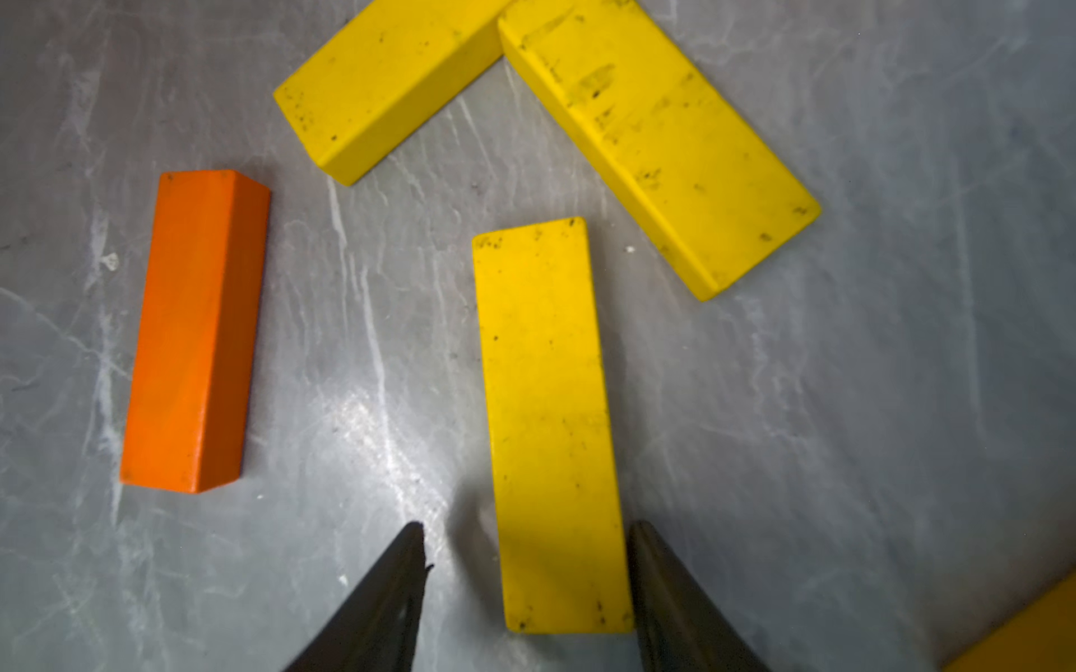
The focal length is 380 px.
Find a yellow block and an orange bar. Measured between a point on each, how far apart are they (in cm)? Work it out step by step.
Yellow block: at (555, 470), depth ≈ 8.9 cm
Orange bar: at (207, 248), depth ≈ 11.4 cm
Gap across the image ≈ 11.6 cm
Depth gap = 11.4 − 8.9 = 2.5 cm
Distance = √(gap across the image² + depth gap²) = √(11.6² + 2.5²) = 11.9 cm
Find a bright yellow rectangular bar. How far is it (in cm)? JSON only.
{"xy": [412, 50], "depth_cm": 10.6}
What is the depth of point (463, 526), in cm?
10.6
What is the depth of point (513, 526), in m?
0.090
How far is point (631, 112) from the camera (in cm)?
9.4
